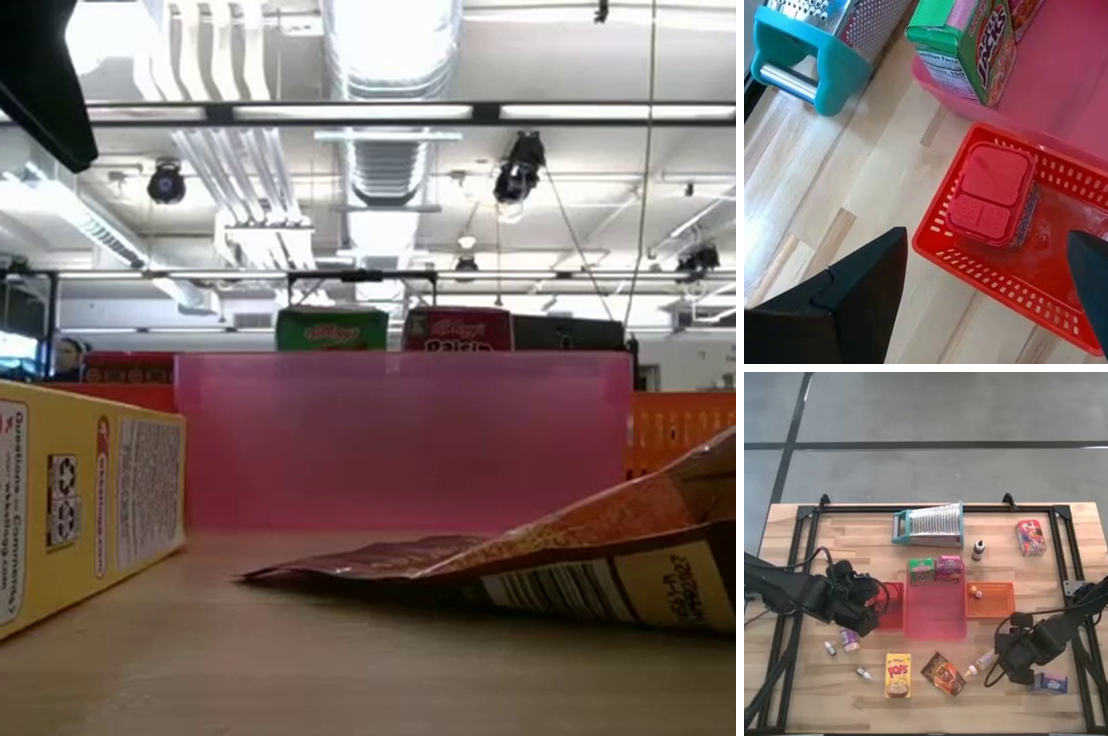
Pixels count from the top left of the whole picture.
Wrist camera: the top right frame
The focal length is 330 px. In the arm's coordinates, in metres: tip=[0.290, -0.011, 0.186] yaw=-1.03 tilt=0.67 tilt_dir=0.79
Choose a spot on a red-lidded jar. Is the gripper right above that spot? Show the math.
Red-lidded jar: pixel (988, 194)
Where the gripper would land: (1012, 268)
Error right in the picture ≈ -0.010 m
Error up in the picture ≈ 0.043 m
Picture right, in the arm's axes = (cos(yaw), sin(yaw)) = (cos(-1.03), sin(-1.03)) = (0.515, -0.857)
Picture up, in the arm's axes = (-sin(yaw), cos(yaw)) = (0.857, 0.515)
Move = error right × picture right + error up × picture up = -0.010 × (0.515, -0.857) + 0.043 × (0.857, 0.515) = (0.032, 0.031) m
Target = tip + move = (0.290, -0.011) + (0.032, 0.031) = (0.322, 0.020) m
Distance to move = √(0.032² + 0.031²) = 0.045 m
Lined up (within 0.02 m)? 0.045 ≥ 0.02, so no
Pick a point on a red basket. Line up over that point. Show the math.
Red basket: pixel (1107, 218)
Where the gripper would land: (1012, 268)
Error right in the picture ≈ 0.080 m
Error up in the picture ≈ 0.038 m
Picture right, in the arm's axes = (cos(yaw), sin(yaw)) = (cos(-1.03), sin(-1.03)) = (0.515, -0.857)
Picture up, in the arm's axes = (-sin(yaw), cos(yaw)) = (0.857, 0.515)
Move = error right × picture right + error up × picture up = 0.080 × (0.515, -0.857) + 0.038 × (0.857, 0.515) = (0.074, -0.049) m
Target = tip + move = (0.290, -0.011) + (0.074, -0.049) = (0.364, -0.060) m
Distance to move = √(0.074² + (-0.049)²) = 0.089 m
Lined up already (within 0.02 m)? 0.089 ≥ 0.02, so no
